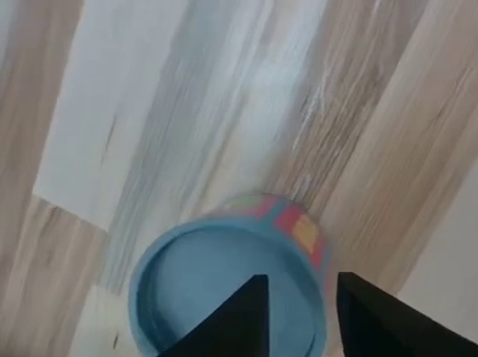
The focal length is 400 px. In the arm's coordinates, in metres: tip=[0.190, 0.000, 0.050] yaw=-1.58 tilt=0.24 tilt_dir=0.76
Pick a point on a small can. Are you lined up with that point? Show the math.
Small can: at (257, 237)
Going straight down, the gripper lands at: (304, 282)
Error right in the image: about -0.014 m
Error up in the image: about 0.014 m
Image right, in the arm's axes = (cos(yaw), sin(yaw)) = (cos(-1.58), sin(-1.58)) = (-0.009, -1.000)
Image up, in the arm's axes = (-sin(yaw), cos(yaw)) = (1.000, -0.009)
Move = error right * image right + error up * image up = -0.014 * (-0.009, -1.000) + 0.014 * (1.000, -0.009) = (0.014, 0.014) m
Target = tip + move = (0.190, 0.000) + (0.014, 0.014) = (0.204, 0.014) m
Distance to move = sqrt(0.014^2 + 0.014^2) = 0.01980 m
Lined up (within 0.02 m)? 0.01980 < 0.02, so yes
